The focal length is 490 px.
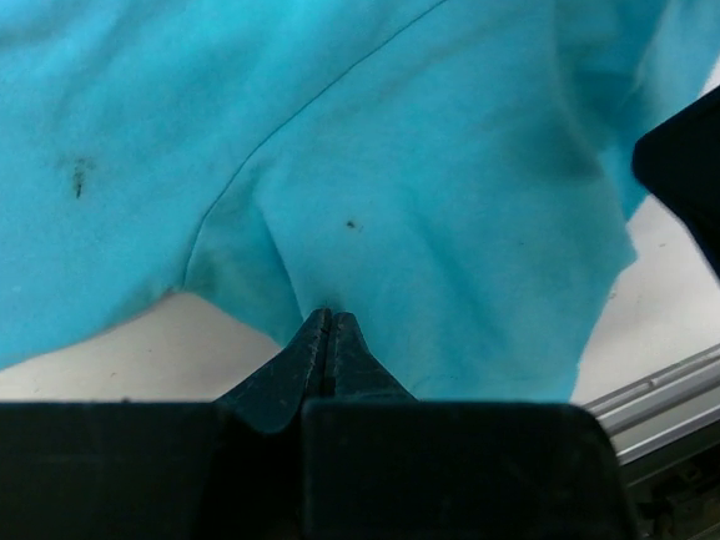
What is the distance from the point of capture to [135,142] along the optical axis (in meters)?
0.128

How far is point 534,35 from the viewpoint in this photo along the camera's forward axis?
14.0 centimetres

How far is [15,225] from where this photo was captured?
5.06 inches

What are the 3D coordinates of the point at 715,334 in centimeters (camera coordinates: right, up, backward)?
(16.4, -3.0, -22.7)

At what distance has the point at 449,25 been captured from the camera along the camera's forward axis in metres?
0.135

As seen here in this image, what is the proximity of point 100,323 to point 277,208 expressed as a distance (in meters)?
0.064

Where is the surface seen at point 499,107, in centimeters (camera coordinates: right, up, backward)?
(4.1, 4.8, -14.5)

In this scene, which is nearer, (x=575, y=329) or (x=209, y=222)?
(x=209, y=222)

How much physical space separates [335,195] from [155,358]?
79 millimetres

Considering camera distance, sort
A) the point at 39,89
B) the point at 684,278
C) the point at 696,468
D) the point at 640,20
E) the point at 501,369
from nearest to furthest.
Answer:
the point at 39,89
the point at 640,20
the point at 501,369
the point at 684,278
the point at 696,468

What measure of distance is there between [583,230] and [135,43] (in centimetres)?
14.6

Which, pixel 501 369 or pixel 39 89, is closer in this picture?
pixel 39 89

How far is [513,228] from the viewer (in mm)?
161

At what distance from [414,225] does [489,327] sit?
4.9 centimetres

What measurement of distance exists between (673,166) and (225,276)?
127 millimetres

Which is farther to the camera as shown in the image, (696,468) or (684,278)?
(696,468)

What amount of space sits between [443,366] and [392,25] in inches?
4.51

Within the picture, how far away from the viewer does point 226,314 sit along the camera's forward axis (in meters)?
0.157

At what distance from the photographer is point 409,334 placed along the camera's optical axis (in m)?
0.170

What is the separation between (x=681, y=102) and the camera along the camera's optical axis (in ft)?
0.516

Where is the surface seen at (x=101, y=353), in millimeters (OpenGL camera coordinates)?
(-81, -26, -151)

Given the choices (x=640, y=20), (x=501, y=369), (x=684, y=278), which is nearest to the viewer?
(x=640, y=20)

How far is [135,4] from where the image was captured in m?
0.116
